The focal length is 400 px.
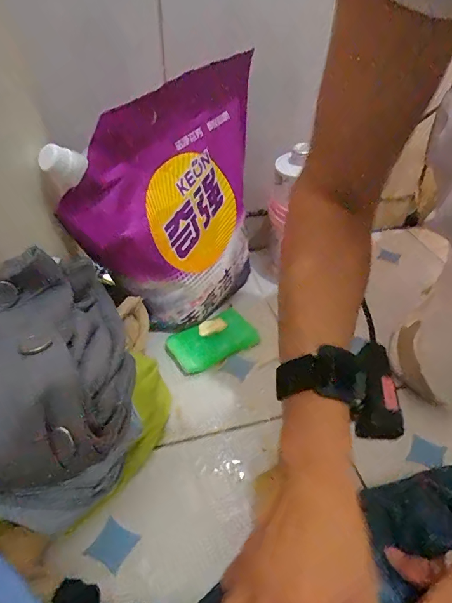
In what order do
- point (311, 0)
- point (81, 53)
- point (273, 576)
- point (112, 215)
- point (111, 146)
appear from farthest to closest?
point (311, 0), point (112, 215), point (111, 146), point (81, 53), point (273, 576)

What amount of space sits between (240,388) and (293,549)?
0.207 m

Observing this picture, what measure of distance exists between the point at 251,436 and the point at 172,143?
11.99 inches

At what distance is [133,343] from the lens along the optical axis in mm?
438

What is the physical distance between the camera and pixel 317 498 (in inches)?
10.26

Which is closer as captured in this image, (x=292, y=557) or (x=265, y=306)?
(x=292, y=557)

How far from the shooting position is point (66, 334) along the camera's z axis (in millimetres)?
350

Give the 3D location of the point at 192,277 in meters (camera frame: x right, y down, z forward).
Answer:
(-0.038, -0.027, 0.458)

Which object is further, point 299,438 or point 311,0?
point 311,0

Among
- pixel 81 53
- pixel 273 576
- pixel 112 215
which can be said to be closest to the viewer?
pixel 273 576

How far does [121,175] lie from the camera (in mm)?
372

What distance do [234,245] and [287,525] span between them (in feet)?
1.071

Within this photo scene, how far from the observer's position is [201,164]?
1.436ft

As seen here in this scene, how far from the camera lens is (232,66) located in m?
0.410

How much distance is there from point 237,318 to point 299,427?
234 millimetres

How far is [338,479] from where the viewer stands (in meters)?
0.267

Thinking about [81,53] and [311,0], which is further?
[311,0]

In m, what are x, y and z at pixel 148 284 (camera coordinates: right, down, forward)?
(-0.085, -0.019, 0.443)

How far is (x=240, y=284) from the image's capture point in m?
0.560

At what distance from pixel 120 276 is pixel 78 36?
220mm

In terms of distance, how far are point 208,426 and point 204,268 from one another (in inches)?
6.85

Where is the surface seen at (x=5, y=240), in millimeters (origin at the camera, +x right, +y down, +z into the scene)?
(-242, -67, 444)

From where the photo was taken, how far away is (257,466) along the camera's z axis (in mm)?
387
